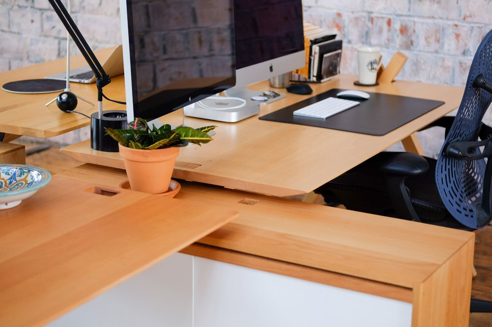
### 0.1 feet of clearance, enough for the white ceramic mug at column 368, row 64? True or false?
False

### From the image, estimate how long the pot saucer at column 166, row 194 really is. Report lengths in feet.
Approximately 0.5 feet

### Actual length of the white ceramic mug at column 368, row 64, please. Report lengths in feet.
Approximately 0.4 feet

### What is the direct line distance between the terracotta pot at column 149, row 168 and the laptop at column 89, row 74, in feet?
Approximately 3.3 feet

